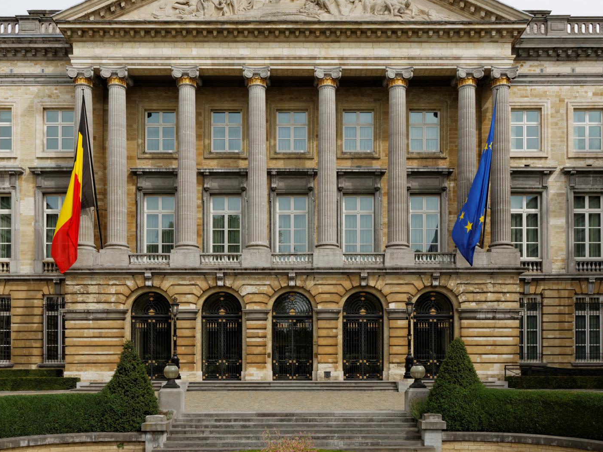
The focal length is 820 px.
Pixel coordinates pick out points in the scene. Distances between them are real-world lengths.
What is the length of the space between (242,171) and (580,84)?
17227 millimetres

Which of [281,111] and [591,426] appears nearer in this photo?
[591,426]

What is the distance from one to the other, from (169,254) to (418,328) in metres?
11.7

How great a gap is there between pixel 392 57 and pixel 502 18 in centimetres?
527

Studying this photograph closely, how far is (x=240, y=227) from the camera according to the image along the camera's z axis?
39.5 metres

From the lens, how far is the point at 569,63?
1585 inches

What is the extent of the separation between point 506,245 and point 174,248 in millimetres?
14853

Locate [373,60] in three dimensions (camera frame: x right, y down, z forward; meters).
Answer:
(3.31, -7.62, 37.64)

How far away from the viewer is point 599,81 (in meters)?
40.3

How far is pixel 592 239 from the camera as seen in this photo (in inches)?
1594

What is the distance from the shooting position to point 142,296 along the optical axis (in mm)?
36926

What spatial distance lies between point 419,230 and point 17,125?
2022cm

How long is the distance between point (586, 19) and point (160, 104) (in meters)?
21.4

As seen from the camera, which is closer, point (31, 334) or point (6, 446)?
point (6, 446)

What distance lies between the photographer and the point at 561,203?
1584 inches

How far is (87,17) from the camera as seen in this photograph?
36868mm

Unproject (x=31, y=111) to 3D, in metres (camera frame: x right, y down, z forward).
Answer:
(-13.21, -5.61, 39.89)

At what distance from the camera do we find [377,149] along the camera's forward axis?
3972cm

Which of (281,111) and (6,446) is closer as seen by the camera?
(6,446)

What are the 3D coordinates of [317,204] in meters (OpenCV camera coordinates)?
(0.76, -1.00, 37.68)

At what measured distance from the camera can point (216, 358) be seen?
121 feet
